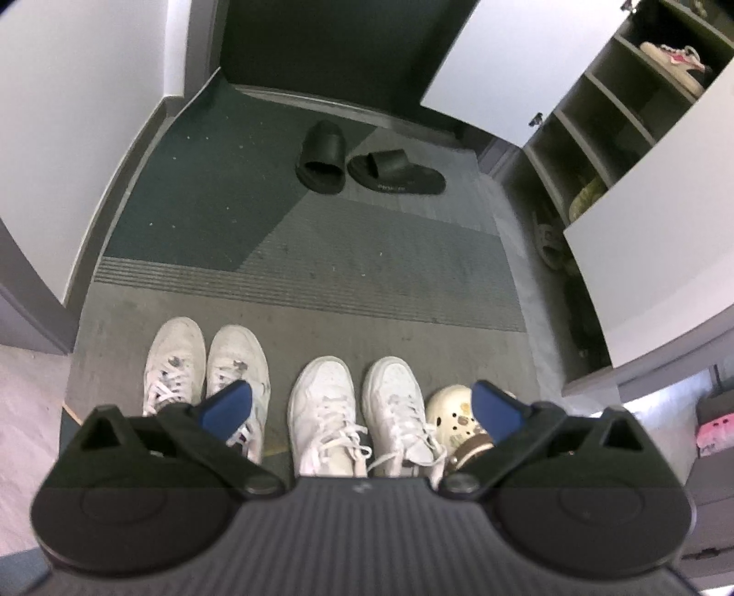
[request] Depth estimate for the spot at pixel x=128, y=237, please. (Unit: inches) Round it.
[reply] 22in.
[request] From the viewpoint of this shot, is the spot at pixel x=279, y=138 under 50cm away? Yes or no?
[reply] No.
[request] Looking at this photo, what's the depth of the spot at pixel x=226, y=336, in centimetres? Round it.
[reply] 52cm.
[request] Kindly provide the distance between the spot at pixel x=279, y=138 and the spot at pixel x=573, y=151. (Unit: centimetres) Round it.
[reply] 96cm.
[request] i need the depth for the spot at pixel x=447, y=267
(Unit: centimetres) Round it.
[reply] 81cm.
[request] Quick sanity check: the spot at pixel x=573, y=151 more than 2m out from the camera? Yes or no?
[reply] No.
